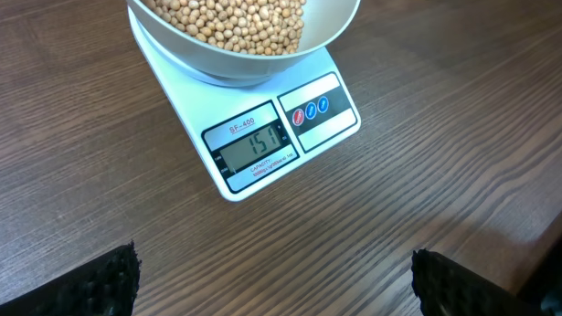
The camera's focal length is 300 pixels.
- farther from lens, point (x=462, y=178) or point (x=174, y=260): point (x=462, y=178)
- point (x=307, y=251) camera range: 260 millimeters
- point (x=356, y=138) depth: 299 millimeters
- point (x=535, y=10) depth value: 454 millimeters
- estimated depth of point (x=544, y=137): 400 millimeters
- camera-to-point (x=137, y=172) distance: 228 millimeters
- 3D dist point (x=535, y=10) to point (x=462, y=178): 335 millimeters
